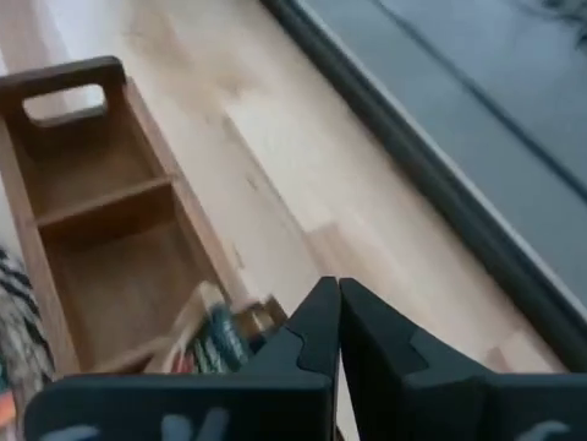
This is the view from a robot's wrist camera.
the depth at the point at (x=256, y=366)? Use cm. 6.0 centimeters
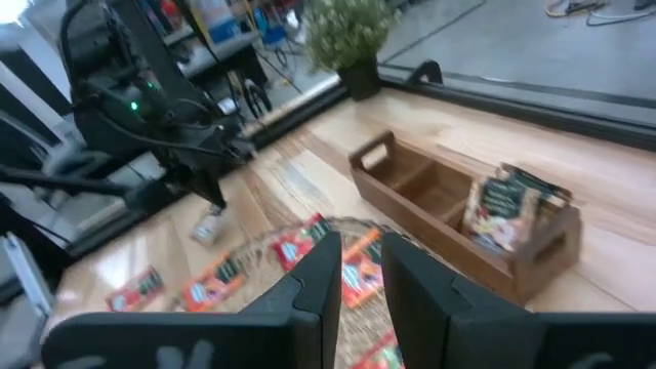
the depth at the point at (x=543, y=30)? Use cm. 263.6 centimeters
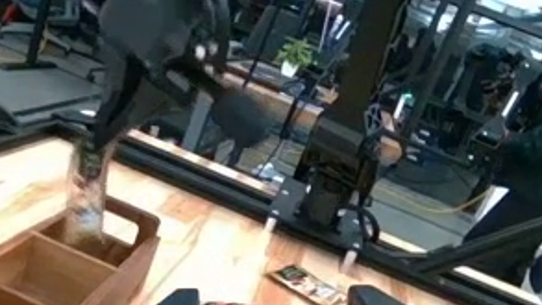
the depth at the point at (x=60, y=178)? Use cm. 65.2 centimeters
